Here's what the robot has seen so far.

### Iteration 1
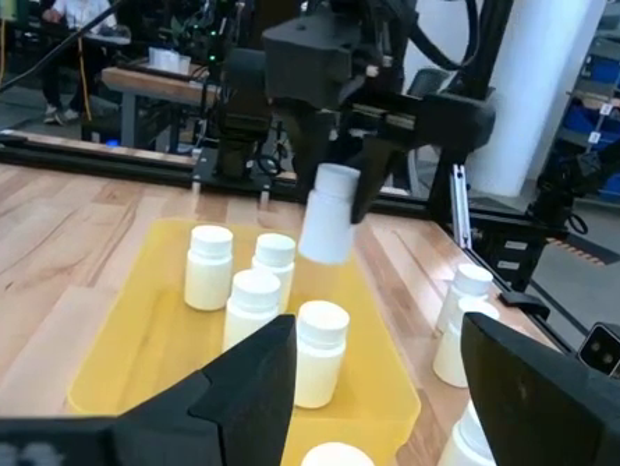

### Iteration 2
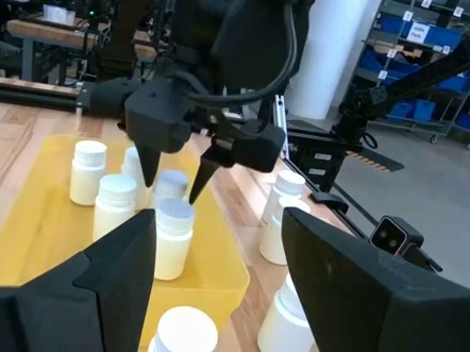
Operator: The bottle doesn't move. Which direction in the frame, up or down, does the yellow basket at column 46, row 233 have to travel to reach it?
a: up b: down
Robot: a: up
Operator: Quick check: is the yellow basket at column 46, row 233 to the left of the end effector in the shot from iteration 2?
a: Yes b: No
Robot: a: Yes
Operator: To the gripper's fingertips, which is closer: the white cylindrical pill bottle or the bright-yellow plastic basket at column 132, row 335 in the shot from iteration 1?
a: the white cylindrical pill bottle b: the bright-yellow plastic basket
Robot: a: the white cylindrical pill bottle
